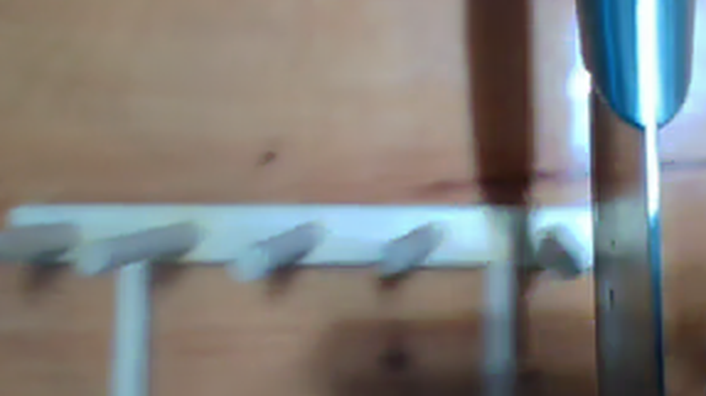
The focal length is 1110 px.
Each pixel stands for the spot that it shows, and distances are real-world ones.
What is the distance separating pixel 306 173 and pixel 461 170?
0.056 meters

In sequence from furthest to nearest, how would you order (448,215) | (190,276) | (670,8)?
(190,276) → (448,215) → (670,8)

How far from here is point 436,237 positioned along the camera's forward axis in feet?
1.274

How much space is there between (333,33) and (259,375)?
0.128 meters

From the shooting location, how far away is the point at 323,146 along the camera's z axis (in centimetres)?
40.6

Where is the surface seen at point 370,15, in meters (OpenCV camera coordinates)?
(0.006, -0.065, 0.402)

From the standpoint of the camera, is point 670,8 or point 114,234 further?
point 114,234

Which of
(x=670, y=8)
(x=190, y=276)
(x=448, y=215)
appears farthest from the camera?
(x=190, y=276)

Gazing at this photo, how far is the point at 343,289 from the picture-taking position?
407 millimetres

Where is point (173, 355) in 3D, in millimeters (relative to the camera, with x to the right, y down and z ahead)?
(-66, 58, 417)

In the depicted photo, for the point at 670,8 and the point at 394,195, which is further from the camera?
the point at 394,195

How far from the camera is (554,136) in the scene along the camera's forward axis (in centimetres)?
39.4

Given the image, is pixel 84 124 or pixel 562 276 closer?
pixel 562 276

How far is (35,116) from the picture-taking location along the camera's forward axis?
422 millimetres

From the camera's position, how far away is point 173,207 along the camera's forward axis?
1.354 feet

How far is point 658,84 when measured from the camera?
17.2cm

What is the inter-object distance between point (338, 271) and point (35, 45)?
0.138 m

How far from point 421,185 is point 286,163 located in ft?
0.164

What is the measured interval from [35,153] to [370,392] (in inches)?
5.94

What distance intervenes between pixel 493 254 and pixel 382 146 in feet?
0.185

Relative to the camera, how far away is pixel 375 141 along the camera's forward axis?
0.403m

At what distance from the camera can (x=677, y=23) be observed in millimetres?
171

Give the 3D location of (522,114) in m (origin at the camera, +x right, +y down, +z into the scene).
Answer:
(0.061, -0.030, 0.395)
